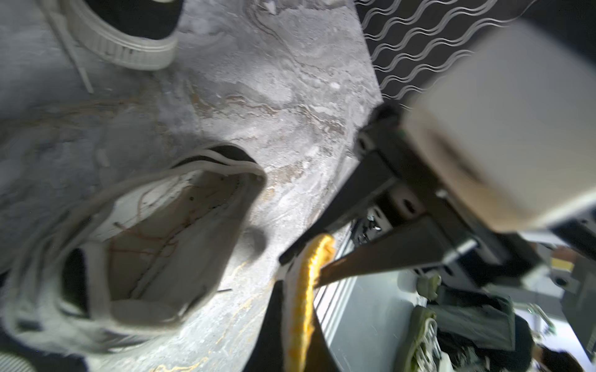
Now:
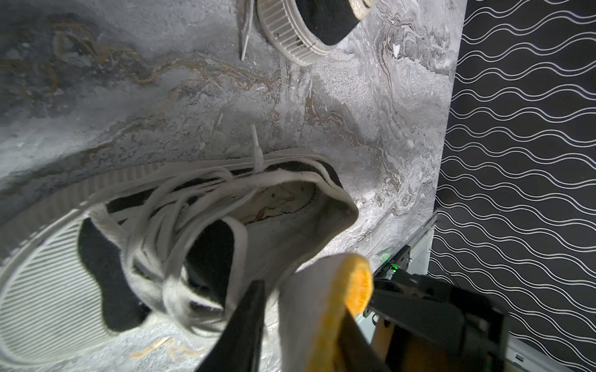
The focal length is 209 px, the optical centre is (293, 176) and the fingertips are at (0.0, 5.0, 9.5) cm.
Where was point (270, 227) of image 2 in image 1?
[202, 227]
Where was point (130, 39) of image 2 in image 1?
out of view
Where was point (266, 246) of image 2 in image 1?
[202, 244]
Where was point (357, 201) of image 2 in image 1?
[301, 162]
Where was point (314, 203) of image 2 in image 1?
[241, 185]
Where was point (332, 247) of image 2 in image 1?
[296, 213]
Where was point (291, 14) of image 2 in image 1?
[101, 29]
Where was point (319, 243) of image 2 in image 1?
[241, 220]
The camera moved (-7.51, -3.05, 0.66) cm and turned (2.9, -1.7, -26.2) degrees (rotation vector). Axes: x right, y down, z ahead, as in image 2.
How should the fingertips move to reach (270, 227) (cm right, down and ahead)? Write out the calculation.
Match in image 1: (202, 227)
Lens distortion: small
Corrected for the turn = (202, 227) rotated by (-2.9, 1.7, 26.2) degrees = (193, 193)
Parallax in x = 193 - 270 = -77 px
Pixels from centre = 193 - 293 = -100 px
Depth = (focal length * move right - pixels from centre * move ahead) / parallax = (209 * (-7.51) - (-100) * 0.66) / (-77) = (-1569.59 - (-66)) / (-77) = -1503.59 / (-77) = 19.5 cm
Right of the camera: about -2.2 cm
Down from the camera: about 4.5 cm
From the fingertips = (right, down, depth) - fingertips = (-2.2, 4.5, 19.5) - (0.0, 5.0, 9.5) = (-2.2, -0.5, 10.0) cm
Between the fingers? no
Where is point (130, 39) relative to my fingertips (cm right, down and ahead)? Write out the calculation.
Match in image 1: out of view, so can't triangulate
Depth: about 12.9 cm
Right of the camera: about -10.1 cm
Down from the camera: about -7.9 cm
From the fingertips = (right, down, depth) - fingertips = (-10.1, -7.9, 12.9) - (0.0, 5.0, 9.5) = (-10.1, -12.9, 3.4) cm
Between the fingers? no
